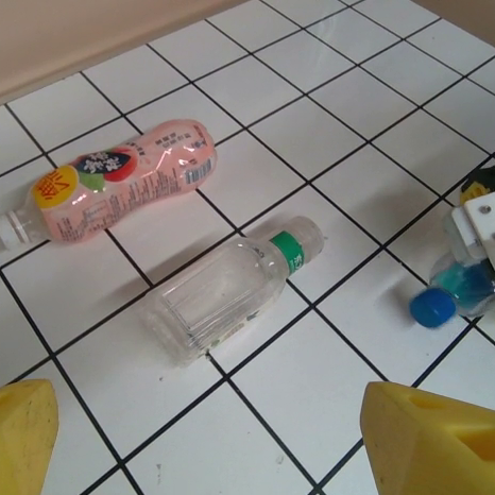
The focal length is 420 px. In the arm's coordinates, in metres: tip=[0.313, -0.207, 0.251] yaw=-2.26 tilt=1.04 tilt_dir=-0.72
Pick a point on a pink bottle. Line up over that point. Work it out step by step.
Pink bottle: pixel (121, 183)
Where the gripper would land: (188, 484)
Error right in the picture ≈ -0.063 m
Error up in the picture ≈ 0.223 m
Picture right, in the arm's axes = (cos(yaw), sin(yaw)) = (cos(-2.26), sin(-2.26)) = (-0.636, -0.772)
Picture up, in the arm's axes = (-sin(yaw), cos(yaw)) = (0.772, -0.636)
Move = error right × picture right + error up × picture up = -0.063 × (-0.636, -0.772) + 0.223 × (0.772, -0.636) = (0.212, -0.093) m
Target = tip + move = (0.313, -0.207) + (0.212, -0.093) = (0.525, -0.300) m
Length of the move = √(0.212² + (-0.093)²) = 0.232 m
Lined up already (within 0.02 m)? 0.232 ≥ 0.02, so no
